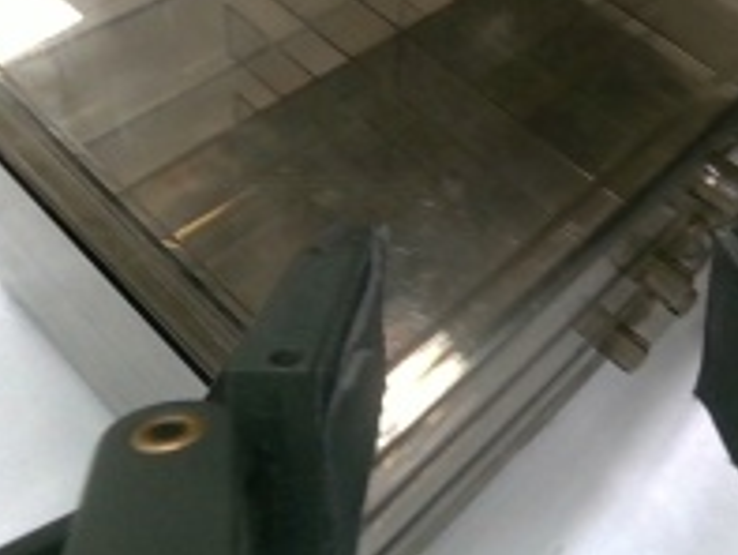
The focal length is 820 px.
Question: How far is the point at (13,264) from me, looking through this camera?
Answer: The point at (13,264) lies at roughly 0.189 m from the camera.

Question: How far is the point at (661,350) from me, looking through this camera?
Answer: The point at (661,350) lies at roughly 0.236 m from the camera.

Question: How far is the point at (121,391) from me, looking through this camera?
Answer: The point at (121,391) lies at roughly 0.180 m from the camera.

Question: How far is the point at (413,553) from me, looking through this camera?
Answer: The point at (413,553) lies at roughly 0.191 m from the camera.

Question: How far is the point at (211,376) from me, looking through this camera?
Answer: The point at (211,376) lies at roughly 0.107 m from the camera.

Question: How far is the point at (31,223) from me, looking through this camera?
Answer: The point at (31,223) lies at roughly 0.142 m from the camera.

